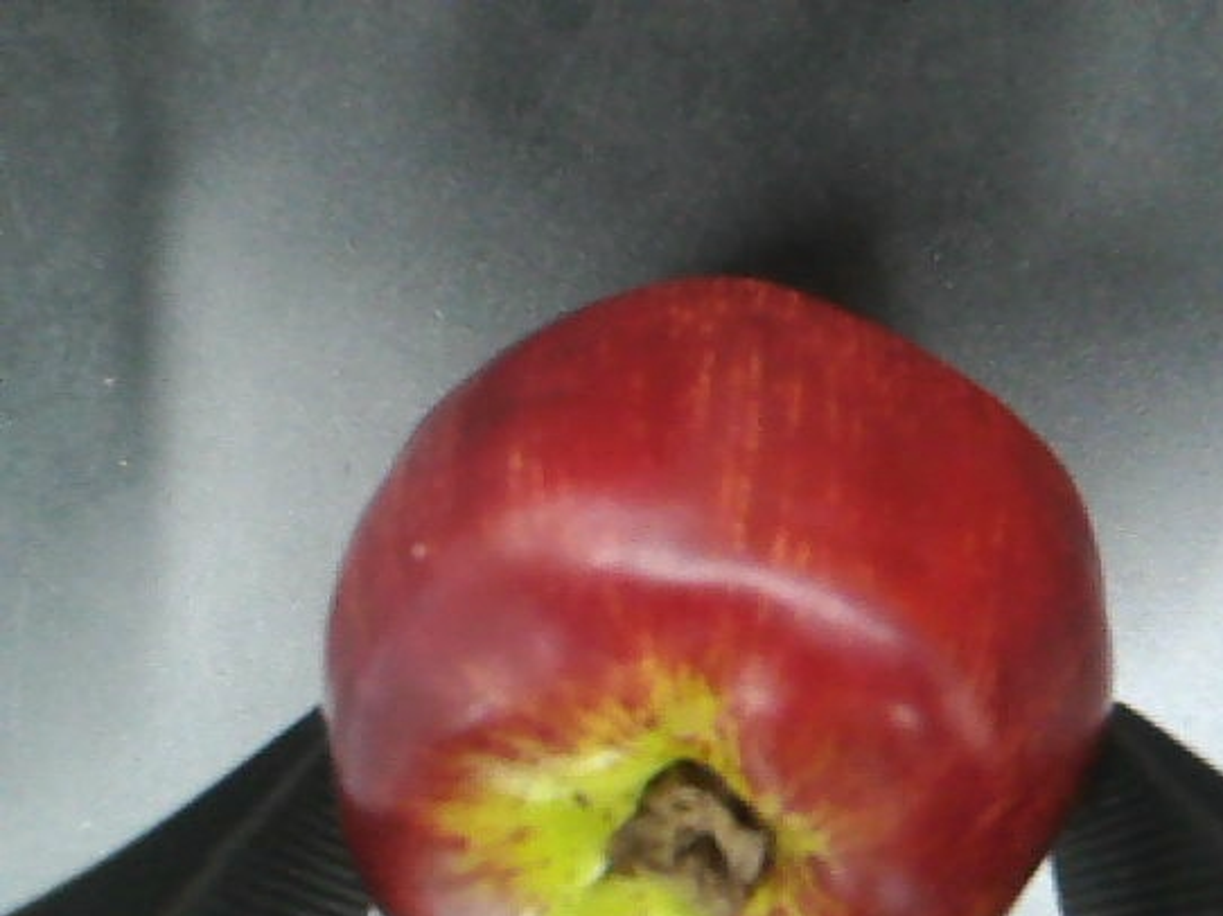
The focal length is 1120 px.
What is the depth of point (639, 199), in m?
0.146
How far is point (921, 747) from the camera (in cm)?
8.4
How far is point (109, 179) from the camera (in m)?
0.150
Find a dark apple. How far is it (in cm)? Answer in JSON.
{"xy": [718, 641], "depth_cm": 8.5}
